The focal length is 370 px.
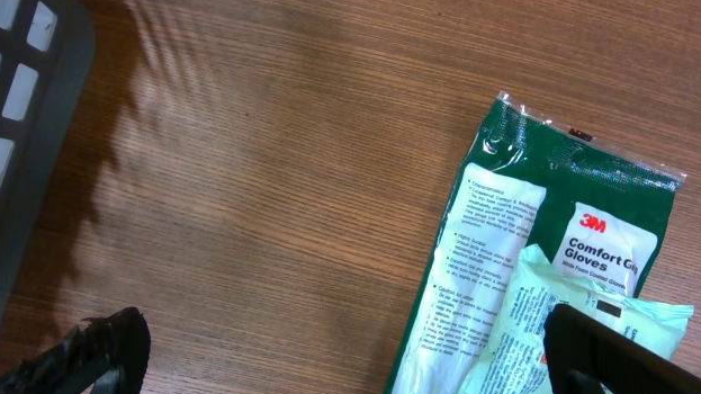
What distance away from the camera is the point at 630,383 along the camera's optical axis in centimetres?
6.3

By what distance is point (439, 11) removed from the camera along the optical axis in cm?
23.9

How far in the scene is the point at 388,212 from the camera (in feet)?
0.759

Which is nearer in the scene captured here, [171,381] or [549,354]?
[549,354]

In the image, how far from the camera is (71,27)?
0.198 metres

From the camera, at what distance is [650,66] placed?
24.1 centimetres

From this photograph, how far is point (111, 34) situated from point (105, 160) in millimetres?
81

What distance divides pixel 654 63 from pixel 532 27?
0.086 meters

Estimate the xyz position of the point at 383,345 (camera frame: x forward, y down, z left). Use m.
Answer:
(0.228, 0.093, -0.021)

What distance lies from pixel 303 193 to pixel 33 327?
0.601ft

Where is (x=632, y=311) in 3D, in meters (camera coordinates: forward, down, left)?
(0.215, 0.069, -0.171)

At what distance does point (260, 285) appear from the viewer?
8.95 inches

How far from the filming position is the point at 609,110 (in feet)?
0.783

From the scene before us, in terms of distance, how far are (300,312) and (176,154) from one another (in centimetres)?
12.6

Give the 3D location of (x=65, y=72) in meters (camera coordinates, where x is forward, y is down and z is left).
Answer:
(0.204, -0.069, 0.159)

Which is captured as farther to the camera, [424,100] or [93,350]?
[424,100]

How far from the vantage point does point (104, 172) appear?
22.8 cm

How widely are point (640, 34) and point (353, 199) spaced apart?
0.734 ft

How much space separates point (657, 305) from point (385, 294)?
0.166 m

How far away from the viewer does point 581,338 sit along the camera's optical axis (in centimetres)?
7.7
